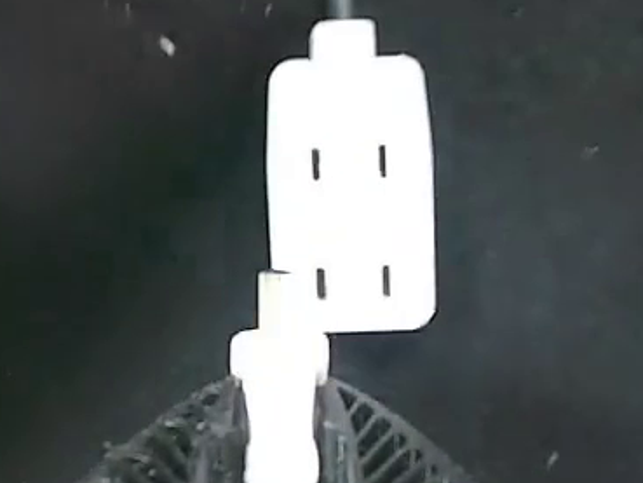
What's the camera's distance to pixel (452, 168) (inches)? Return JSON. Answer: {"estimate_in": 6.4}
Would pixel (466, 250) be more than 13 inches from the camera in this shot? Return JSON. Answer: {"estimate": false}
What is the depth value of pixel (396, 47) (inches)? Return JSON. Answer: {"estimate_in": 6.2}
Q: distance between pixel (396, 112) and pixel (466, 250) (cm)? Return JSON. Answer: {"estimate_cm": 3.6}
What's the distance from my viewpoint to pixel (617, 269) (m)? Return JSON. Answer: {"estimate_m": 0.166}
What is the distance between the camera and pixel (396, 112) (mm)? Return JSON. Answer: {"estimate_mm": 145}
